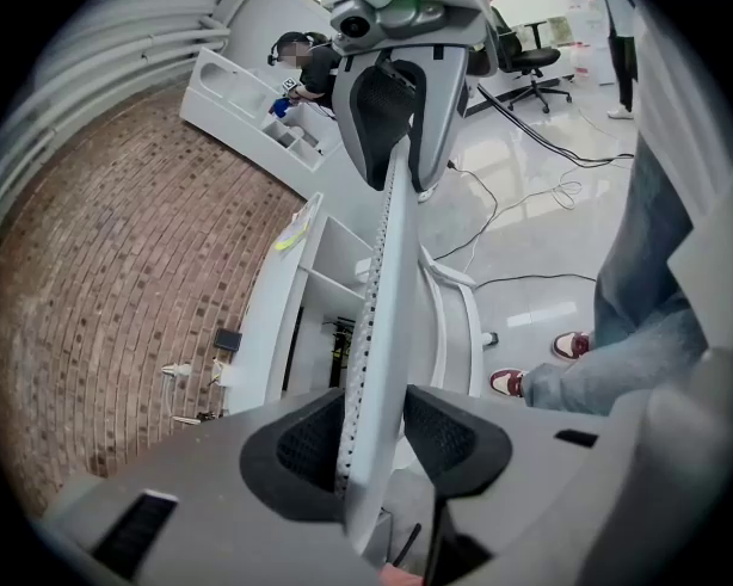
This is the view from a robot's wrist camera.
(1) Between the thin perforated backrest located at (379,287) and the spot at pixel (300,334), how far is it (centimetres)? Reply in plain English.
Solution: Just about 105.4 cm.
(2) Camera distance of the thin perforated backrest located at (379,287) (centimetres)? Reply in plain English.
Solution: Roughly 7.9 cm.
(3) Could you estimate how far the spot at pixel (364,221) is from the camera (centimetres)? Reply in plain English.
Solution: Roughly 160.6 cm from the viewpoint.
(4) Tell me the distance between the spot at pixel (364,221) and the spot at pixel (213,203). I need it in centimetres. Reply in plain English.
Solution: I'd say 120.8 cm.
(5) what is distance between the spot at pixel (312,192) and the spot at pixel (481,207)
I need it in centimetres. Reply in plain English.
Solution: Approximately 124.9 cm.
(6) Which sits in front relative to the camera, the spot at pixel (300,334) or the spot at pixel (312,192)? Reply in plain English.
Solution: Looks like the spot at pixel (300,334).
(7) Report the depth value at the spot at pixel (213,203). I need it in centimetres. Reply in plain English.
Solution: About 85.3 cm.
(8) Judging from the image, how far is the spot at pixel (349,325) from the spot at pixel (393,127) (centimetres)? Reply in plain English.
Solution: Roughly 123.9 cm.
